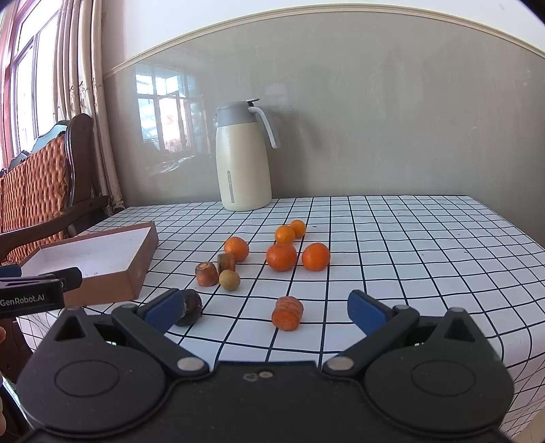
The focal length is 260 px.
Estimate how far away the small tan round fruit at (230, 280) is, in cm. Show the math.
Real span ≈ 2.7 cm
Opposite edges: (219, 277), (239, 283)
Span in the image = sqrt((239 - 219)^2 + (283 - 277)^2) = 21 px
Depth = focal length * real span / span in the image = 260 * 2.7 / 21 = 33.4 cm
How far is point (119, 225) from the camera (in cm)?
65.5
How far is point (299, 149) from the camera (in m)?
0.682
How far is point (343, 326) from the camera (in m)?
0.237
